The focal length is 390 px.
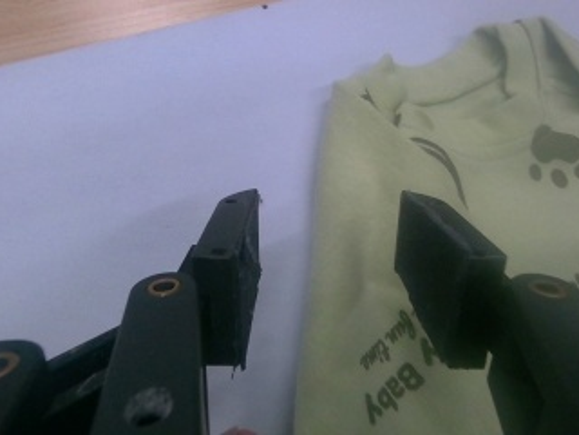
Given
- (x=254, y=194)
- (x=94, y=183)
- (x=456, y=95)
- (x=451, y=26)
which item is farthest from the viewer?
(x=451, y=26)

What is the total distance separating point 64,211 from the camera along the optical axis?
122 mm

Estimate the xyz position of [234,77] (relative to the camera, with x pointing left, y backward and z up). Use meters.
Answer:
(0.023, -0.161, 0.057)

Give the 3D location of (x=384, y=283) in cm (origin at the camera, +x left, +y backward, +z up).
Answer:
(-2.4, -10.1, -1.7)

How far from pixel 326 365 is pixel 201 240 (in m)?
0.039

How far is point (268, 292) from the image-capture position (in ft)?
0.390

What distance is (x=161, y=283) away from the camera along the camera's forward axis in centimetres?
7.3

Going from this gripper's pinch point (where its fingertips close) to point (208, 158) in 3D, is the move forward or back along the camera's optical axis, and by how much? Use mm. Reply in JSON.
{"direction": "forward", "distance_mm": 28}

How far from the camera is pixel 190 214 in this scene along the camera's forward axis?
12.8 cm

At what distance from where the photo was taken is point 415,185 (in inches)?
5.16

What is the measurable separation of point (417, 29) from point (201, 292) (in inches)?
7.09

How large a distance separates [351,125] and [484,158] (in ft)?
0.174

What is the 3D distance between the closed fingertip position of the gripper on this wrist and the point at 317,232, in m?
0.011

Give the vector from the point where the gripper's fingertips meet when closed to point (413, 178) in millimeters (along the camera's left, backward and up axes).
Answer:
(-32, -21, 15)

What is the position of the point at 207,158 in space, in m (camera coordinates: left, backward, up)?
(0.029, -0.139, 0.021)

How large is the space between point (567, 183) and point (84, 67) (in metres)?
0.192

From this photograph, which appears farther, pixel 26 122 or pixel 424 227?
pixel 26 122

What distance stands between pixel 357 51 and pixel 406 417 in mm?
152

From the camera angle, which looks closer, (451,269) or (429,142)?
(451,269)

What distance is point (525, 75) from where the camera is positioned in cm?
17.4

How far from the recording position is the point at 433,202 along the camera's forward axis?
0.091 metres

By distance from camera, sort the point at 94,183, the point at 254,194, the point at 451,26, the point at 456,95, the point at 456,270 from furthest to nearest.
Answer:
1. the point at 451,26
2. the point at 456,95
3. the point at 94,183
4. the point at 254,194
5. the point at 456,270

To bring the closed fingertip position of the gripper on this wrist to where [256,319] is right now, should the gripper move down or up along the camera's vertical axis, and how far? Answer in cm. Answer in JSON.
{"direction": "down", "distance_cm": 2.8}

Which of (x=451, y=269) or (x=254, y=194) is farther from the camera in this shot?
(x=254, y=194)

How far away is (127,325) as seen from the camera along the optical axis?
0.200ft

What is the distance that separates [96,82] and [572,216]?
184mm

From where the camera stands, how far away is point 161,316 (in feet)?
0.207
